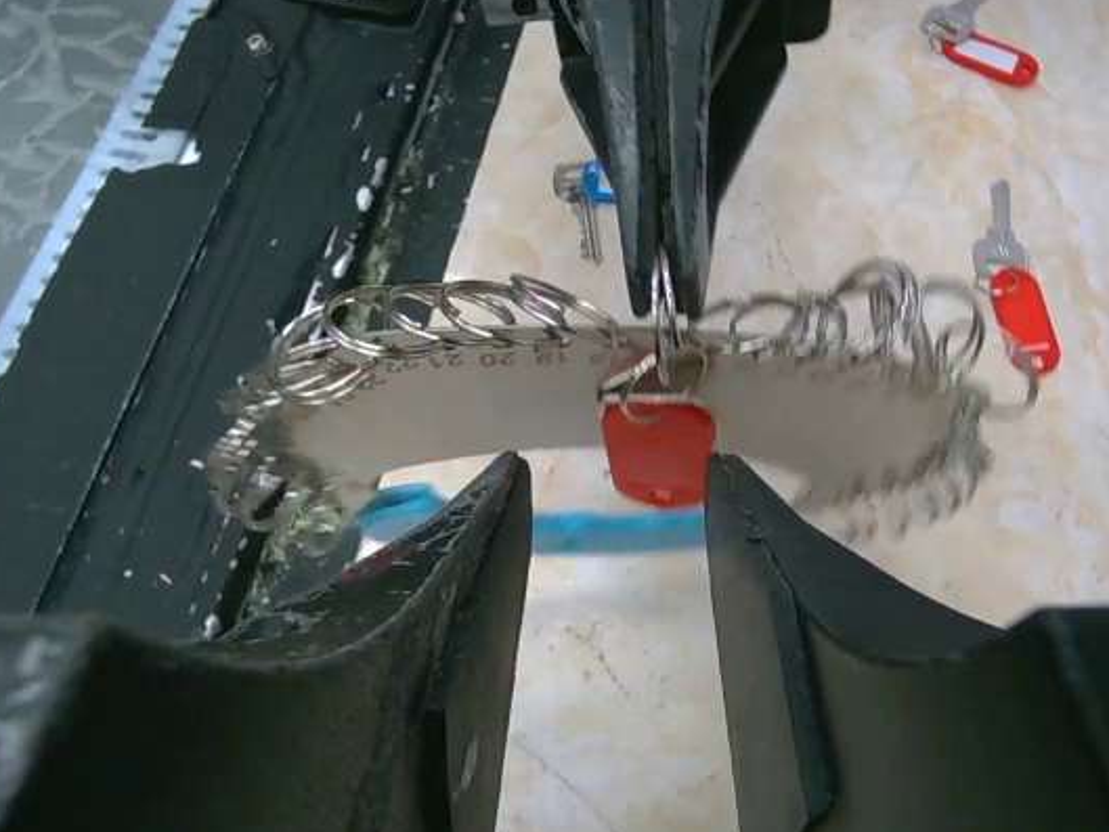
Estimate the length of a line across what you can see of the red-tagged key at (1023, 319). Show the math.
Actual size: about 4.9 cm
Edges: (1007, 267), (1041, 375)
Apparent size = sqrt((1041 - 1007)^2 + (375 - 267)^2) = 113 px
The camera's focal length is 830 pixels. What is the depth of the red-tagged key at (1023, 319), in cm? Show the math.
Depth = focal length * actual size / apparent size = 830 * 4.9 / 113 = 36.0 cm
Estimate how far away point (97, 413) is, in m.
0.314
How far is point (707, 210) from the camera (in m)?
0.142
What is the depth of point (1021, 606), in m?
0.302
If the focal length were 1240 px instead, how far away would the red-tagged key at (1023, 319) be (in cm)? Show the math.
Depth = focal length * actual size / apparent size = 1240 * 4.9 / 113 = 53.8 cm
